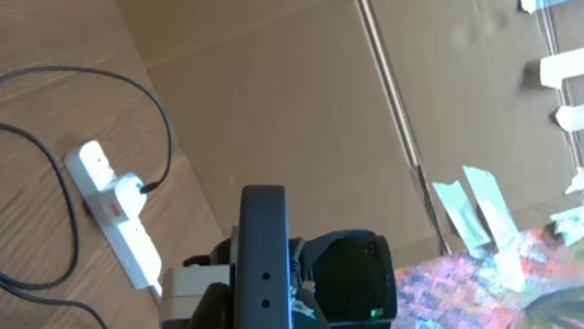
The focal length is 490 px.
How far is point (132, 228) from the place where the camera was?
64.5cm

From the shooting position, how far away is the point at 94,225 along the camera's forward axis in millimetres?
611

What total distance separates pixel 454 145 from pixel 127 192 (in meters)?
0.669

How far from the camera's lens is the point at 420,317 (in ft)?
3.847

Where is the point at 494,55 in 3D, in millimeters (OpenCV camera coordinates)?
(382, -209, 937)

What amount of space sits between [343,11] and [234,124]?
1.006 feet

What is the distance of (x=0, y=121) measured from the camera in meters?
0.502

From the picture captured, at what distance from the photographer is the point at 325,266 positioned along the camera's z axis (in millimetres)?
315

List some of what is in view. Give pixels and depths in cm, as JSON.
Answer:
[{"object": "cardboard wall", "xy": [282, 43], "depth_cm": 93.0}]

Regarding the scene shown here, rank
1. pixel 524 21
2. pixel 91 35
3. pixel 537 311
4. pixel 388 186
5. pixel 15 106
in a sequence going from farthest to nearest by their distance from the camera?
pixel 537 311 → pixel 388 186 → pixel 524 21 → pixel 91 35 → pixel 15 106

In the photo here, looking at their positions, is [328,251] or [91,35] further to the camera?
[91,35]

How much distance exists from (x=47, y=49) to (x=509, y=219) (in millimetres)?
940

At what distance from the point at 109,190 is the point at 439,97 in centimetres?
65.5

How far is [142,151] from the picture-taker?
2.683 feet

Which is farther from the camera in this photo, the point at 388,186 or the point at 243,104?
the point at 388,186

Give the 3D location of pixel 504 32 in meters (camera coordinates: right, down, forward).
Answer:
(0.397, -0.248, 0.921)

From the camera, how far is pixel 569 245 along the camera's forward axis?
3.589 ft

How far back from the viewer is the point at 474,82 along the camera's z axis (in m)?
0.956
